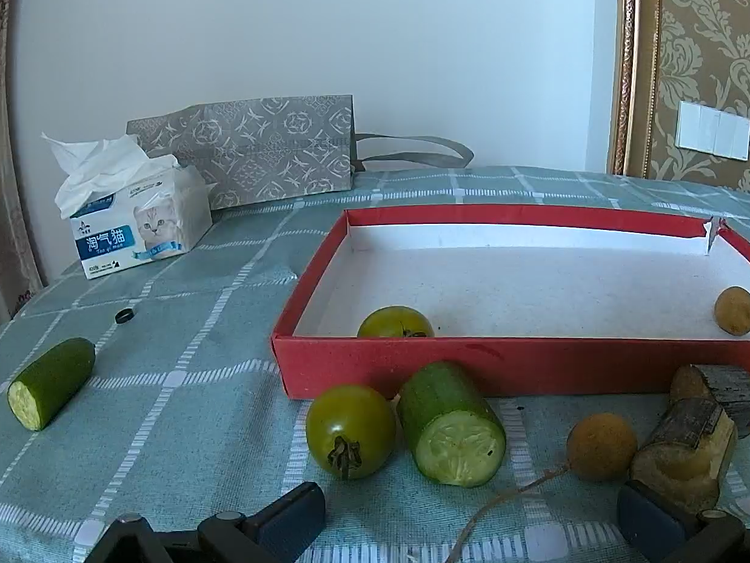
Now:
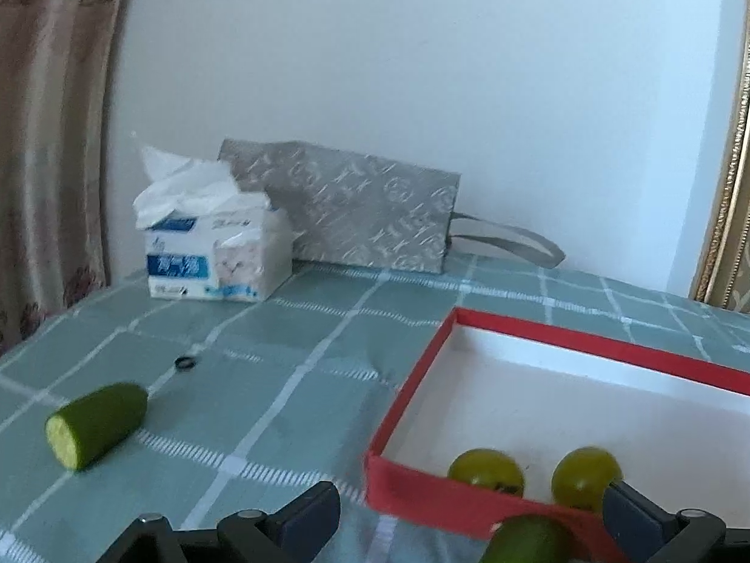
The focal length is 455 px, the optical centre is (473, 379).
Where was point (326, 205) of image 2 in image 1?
[233, 154]
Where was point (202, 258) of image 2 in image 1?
[126, 227]
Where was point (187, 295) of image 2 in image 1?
[119, 266]
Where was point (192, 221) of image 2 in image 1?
[111, 197]
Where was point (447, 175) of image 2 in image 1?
[339, 98]
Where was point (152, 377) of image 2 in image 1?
[97, 335]
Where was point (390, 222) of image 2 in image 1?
[295, 154]
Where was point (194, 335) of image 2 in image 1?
[130, 294]
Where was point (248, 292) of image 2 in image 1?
[174, 245]
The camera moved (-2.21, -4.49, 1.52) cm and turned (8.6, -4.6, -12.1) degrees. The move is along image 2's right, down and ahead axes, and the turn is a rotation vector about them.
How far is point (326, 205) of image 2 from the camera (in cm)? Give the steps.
Match in image 1: (233, 154)
Lens distortion: too large to triangulate
Depth by eye: about 45.7 cm
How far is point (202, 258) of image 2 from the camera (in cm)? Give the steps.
Match in image 1: (126, 227)
Lens distortion: too large to triangulate
Depth by eye: about 34.5 cm
